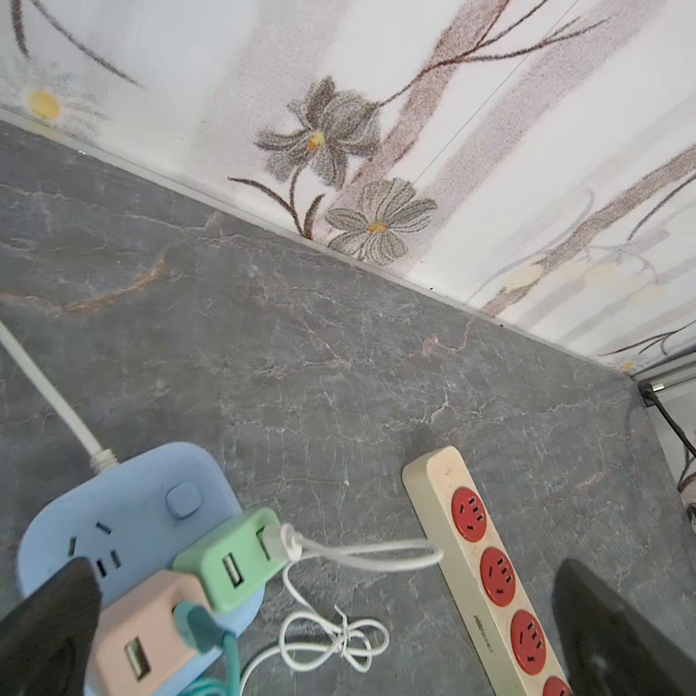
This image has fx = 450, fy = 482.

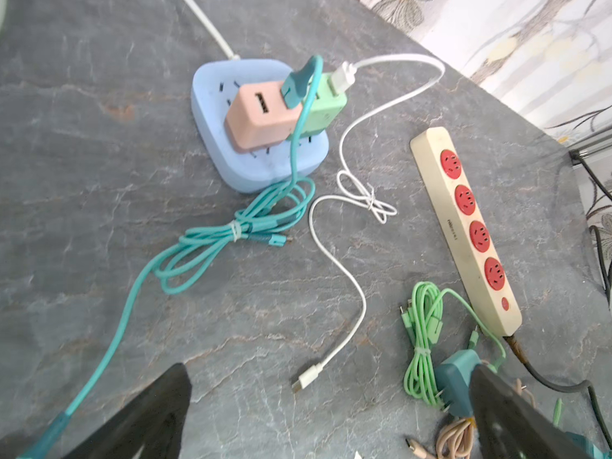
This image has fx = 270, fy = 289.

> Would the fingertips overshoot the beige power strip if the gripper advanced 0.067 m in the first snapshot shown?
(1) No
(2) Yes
(1)
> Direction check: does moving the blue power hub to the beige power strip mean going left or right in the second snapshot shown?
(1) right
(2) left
(1)
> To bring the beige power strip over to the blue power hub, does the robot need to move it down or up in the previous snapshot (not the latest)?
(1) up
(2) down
(1)
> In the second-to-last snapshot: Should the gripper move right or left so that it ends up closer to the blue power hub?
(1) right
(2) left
(2)
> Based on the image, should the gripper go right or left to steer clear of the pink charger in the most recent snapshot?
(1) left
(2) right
(2)
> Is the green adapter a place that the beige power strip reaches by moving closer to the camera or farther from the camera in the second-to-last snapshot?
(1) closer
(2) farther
(1)
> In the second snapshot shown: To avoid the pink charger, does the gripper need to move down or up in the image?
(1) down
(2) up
(1)
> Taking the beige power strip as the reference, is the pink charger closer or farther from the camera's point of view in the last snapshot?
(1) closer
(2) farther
(1)
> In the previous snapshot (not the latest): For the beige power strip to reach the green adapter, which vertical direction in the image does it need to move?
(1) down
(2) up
(2)
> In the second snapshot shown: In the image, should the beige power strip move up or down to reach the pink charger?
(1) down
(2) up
(2)
